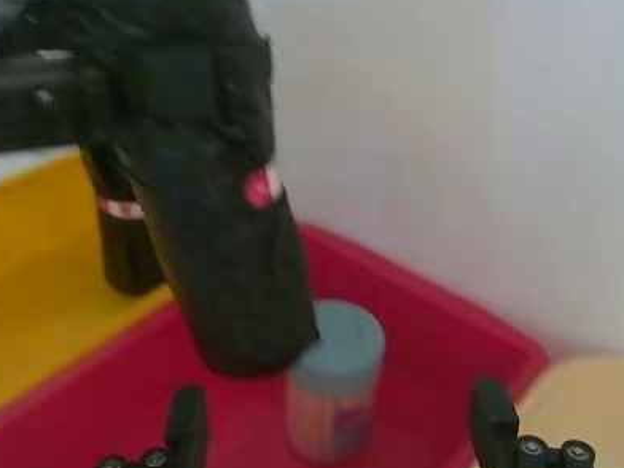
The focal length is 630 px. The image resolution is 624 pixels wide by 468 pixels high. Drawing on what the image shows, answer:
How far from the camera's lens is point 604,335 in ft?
1.07

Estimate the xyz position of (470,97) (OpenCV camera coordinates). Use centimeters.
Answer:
(8.0, -6.8, 31.8)

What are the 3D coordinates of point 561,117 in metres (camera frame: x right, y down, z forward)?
(0.116, -0.054, 0.293)

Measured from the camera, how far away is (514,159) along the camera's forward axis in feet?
1.04

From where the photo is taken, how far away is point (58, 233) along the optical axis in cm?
46.2

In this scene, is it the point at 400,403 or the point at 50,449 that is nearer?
the point at 50,449

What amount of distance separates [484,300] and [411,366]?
6.2 cm

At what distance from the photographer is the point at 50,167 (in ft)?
1.44

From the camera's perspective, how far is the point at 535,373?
0.31 m

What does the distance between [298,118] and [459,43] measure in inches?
4.52

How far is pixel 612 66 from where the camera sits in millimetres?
268

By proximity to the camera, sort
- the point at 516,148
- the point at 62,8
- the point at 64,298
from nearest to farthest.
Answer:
the point at 62,8 < the point at 516,148 < the point at 64,298

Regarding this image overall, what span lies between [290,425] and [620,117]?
220 millimetres

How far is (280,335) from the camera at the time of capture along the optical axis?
0.696 ft

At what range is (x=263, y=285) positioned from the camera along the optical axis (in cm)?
20.2

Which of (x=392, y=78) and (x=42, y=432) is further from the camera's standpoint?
(x=392, y=78)

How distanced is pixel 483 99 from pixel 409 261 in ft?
0.36

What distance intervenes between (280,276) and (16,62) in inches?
3.83

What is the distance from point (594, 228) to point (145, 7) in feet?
0.78

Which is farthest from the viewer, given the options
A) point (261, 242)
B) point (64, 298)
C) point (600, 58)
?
point (64, 298)

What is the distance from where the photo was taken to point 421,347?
0.37 meters

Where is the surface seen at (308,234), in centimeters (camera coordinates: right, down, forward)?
(-0.3, 0.1, 40.0)
